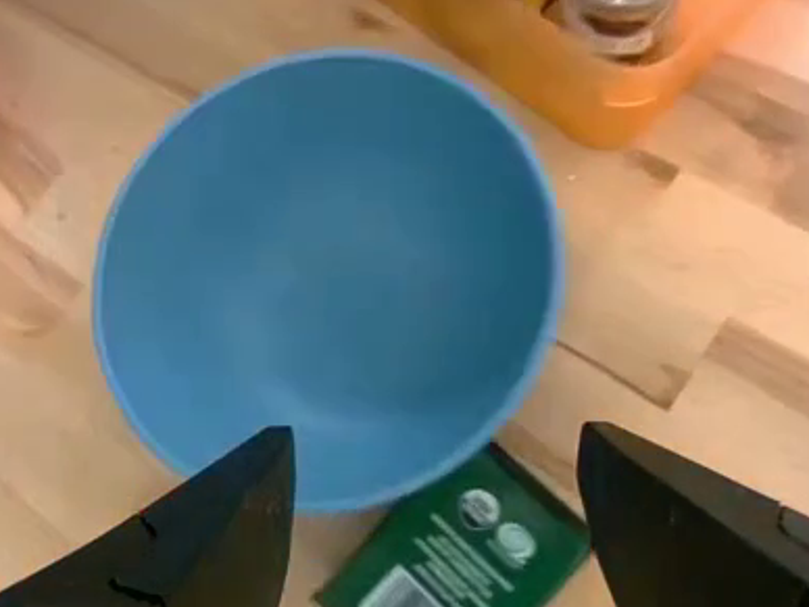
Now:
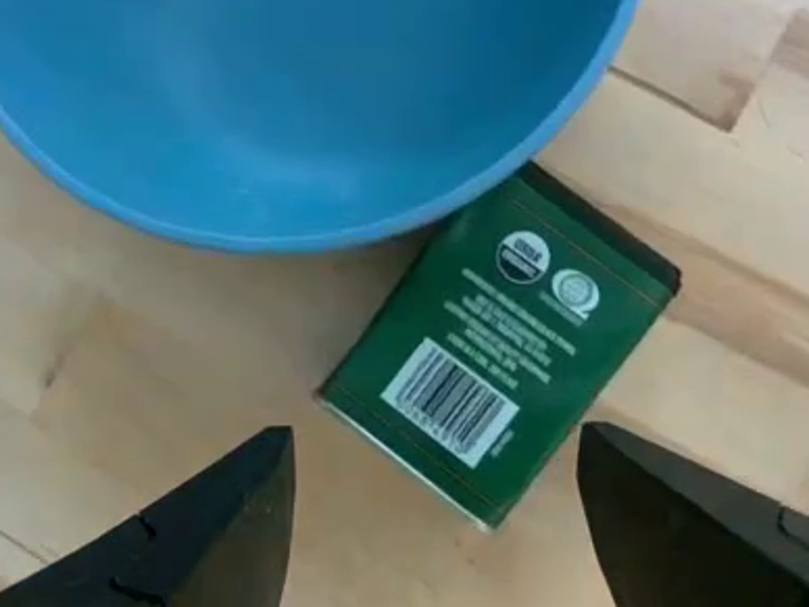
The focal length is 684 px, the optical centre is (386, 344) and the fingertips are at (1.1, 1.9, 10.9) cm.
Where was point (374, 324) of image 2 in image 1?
[361, 548]
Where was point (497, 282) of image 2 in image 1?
[456, 526]
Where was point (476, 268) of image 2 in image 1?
[441, 513]
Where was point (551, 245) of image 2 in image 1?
[500, 501]
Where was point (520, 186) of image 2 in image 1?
[480, 454]
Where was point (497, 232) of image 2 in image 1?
[460, 488]
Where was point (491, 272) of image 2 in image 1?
[452, 517]
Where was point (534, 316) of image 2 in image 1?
[482, 557]
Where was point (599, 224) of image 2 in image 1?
[538, 492]
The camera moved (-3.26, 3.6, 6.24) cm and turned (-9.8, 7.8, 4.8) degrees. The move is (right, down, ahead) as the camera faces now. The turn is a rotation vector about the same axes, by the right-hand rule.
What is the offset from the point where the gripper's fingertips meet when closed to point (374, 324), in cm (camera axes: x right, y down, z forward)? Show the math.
Match in image 1: (361, 548)
Lens distortion: small
With the camera's turn undone = (361, 548) rotated by (9.8, -7.8, -4.8) degrees = (281, 433)
Parallax in y = 433 - 324 = 109 px
Pixels from centre = 433 - 344 = 89 px
Depth = (focal length × move down - pixels from centre × move ahead) / parallax = (684 × 3.6 - 89 × 6.24) / 109 = (2462.4 - 555.36) / 109 = 1907.04 / 109 = 17.5 cm
Right of the camera = (x - centre x) × depth / focal length = (374 - 386) × 17.5 / 684 = -0.3 cm
Down from the camera = (y - centre y) × depth / focal length = (324 - 344) × 17.5 / 684 = -0.5 cm
From the fingertips = (right, down, depth) - fingertips = (-0.3, -0.5, 17.5) - (1.1, 1.9, 10.9) = (-1.4, -2.4, 6.6) cm
Between the fingers? no
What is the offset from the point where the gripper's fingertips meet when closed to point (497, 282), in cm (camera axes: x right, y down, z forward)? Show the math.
Match in image 1: (456, 526)
Lens distortion: small
With the camera's turn undone = (456, 526) rotated by (9.8, -7.8, -4.8) degrees = (371, 402)
Parallax in x = 371 - 497 = -126 px
Pixels from centre = 371 - 386 = -15 px
Depth = (focal length × move right - pixels from centre × move ahead) / parallax = (684 × (-3.26) - (-15) × 6.24) / (-126) = (-2229.84 - (-93.6)) / (-126) = -2136.24 / (-126) = 17.0 cm
Right of the camera = (x - centre x) × depth / focal length = (497 - 386) × 17.0 / 684 = 2.8 cm
Down from the camera = (y - centre y) × depth / focal length = (282 - 344) × 17.0 / 684 = -1.5 cm
From the fingertips = (right, down, depth) - fingertips = (2.8, -1.5, 17.0) - (1.1, 1.9, 10.9) = (1.7, -3.4, 6.1) cm
Between the fingers? no
